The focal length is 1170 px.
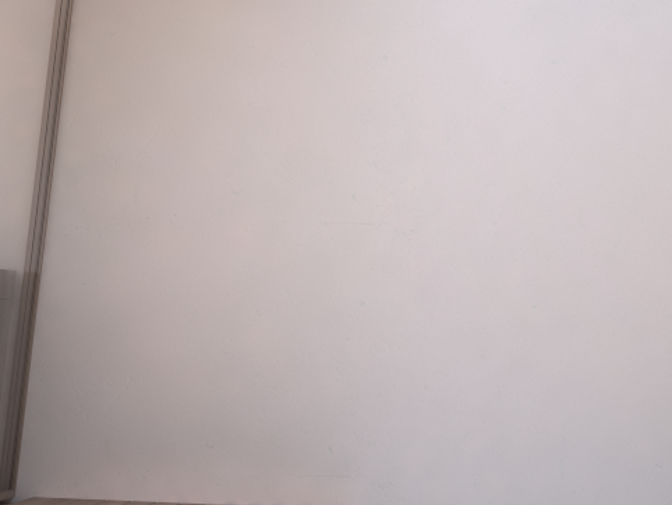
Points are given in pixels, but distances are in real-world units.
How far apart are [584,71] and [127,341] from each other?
1.82 meters

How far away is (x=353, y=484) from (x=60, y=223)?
1.37 m

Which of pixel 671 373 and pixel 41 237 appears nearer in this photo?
pixel 671 373

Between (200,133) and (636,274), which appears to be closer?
(636,274)

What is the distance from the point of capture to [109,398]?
174 inches

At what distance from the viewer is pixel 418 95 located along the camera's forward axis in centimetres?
426

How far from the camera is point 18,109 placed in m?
4.27

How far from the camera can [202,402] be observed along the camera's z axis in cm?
434

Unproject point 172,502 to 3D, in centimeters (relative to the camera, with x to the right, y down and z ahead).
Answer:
(-51, 85, 434)

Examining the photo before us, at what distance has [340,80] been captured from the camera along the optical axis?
4324 mm

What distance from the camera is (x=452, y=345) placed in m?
4.17

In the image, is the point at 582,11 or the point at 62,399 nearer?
the point at 582,11

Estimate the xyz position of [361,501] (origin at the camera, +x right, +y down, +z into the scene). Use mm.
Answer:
(117, 859, 4205)

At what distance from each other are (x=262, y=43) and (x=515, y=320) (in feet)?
4.40

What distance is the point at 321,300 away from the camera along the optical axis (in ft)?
14.0

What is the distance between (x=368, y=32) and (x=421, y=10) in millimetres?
202

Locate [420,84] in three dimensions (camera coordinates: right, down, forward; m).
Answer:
(0.29, -0.60, 4.26)

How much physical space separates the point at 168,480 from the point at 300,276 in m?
0.81

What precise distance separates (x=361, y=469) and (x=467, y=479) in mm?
367

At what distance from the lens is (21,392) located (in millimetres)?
4462

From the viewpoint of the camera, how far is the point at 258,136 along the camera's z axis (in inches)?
172
